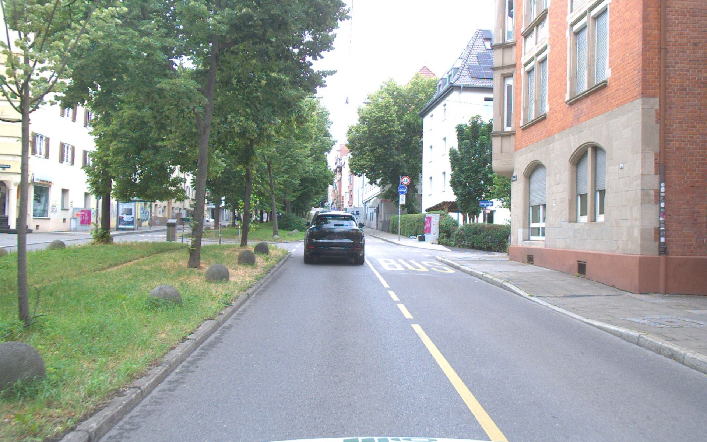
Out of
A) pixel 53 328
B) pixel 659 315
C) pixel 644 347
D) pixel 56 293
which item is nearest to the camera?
pixel 53 328

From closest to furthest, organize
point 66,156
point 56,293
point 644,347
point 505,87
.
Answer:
1. point 644,347
2. point 56,293
3. point 505,87
4. point 66,156

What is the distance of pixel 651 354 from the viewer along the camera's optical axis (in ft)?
24.3

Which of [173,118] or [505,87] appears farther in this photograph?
[505,87]

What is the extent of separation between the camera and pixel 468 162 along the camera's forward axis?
36542mm

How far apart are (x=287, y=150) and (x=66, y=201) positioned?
58.5ft

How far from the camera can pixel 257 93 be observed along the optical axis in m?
16.6

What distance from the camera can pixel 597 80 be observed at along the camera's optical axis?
15.8m

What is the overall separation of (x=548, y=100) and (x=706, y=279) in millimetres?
7811

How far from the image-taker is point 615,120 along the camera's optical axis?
1431 centimetres

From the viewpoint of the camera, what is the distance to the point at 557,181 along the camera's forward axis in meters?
18.0

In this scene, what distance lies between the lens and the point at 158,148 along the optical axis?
19717 millimetres

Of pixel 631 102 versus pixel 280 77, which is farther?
pixel 280 77

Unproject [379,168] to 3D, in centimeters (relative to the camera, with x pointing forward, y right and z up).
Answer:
(5959, 202, 470)

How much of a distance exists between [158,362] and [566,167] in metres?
14.2

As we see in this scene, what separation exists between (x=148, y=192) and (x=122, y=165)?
3.62 ft

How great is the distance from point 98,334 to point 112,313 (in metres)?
1.02

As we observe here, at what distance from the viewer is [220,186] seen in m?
37.7

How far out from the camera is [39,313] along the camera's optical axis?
262 inches

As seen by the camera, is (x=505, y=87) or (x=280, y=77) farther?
(x=505, y=87)

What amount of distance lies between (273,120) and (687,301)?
1321 cm

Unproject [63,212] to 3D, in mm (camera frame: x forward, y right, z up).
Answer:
(40920, -20371, 311)

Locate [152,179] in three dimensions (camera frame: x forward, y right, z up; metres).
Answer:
(18.47, -6.42, 1.11)
